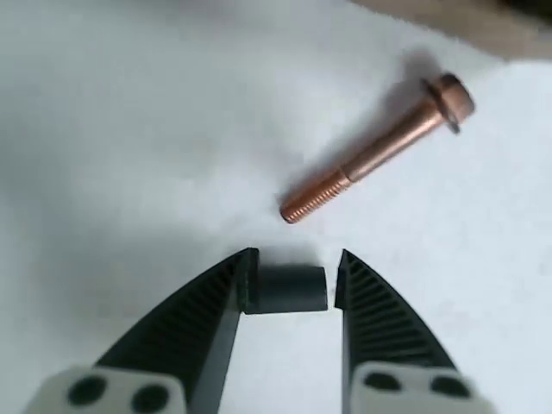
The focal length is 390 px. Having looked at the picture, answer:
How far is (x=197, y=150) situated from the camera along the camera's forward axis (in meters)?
0.148

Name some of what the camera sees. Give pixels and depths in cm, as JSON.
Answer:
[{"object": "copper bolt", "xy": [379, 154], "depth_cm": 13.8}, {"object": "short dark sleeve", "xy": [290, 290], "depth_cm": 15.8}]

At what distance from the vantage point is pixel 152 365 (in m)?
0.081

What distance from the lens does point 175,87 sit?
0.457 feet

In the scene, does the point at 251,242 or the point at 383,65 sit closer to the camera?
the point at 383,65

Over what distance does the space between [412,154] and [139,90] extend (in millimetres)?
103

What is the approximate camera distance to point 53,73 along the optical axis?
5.48 inches

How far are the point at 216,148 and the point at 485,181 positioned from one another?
0.337 feet

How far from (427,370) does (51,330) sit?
0.180m

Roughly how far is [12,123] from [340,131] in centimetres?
12.4

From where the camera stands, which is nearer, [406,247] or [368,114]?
[368,114]

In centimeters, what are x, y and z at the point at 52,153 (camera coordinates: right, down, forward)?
(-9.0, -2.1, 15.2)

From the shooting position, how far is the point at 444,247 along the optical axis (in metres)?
0.160

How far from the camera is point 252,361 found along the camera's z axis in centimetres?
18.9

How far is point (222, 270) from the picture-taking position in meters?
0.122

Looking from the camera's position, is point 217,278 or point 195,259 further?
point 195,259

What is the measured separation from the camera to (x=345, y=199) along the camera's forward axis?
0.153 meters

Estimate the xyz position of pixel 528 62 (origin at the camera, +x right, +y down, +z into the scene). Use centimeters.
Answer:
(8.2, -4.8, 13.0)
